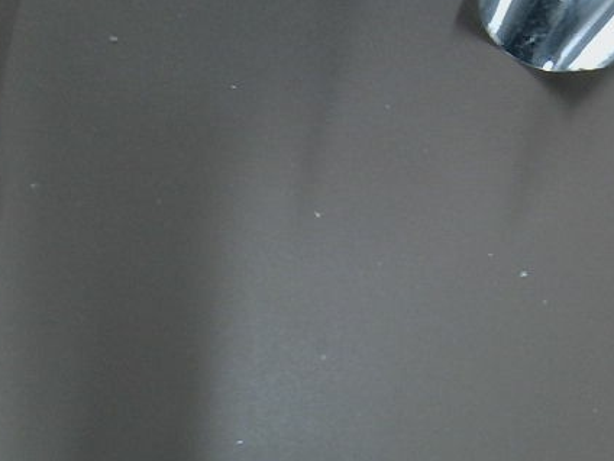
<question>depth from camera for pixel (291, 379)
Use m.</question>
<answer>0.326</answer>
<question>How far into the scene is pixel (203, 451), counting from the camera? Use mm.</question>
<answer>332</answer>
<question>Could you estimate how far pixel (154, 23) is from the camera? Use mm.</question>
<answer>305</answer>
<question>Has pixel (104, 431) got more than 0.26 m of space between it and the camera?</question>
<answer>yes</answer>
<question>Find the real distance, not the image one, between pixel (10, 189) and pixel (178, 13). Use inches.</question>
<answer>4.3</answer>
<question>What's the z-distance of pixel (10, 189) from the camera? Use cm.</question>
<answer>31.6</answer>
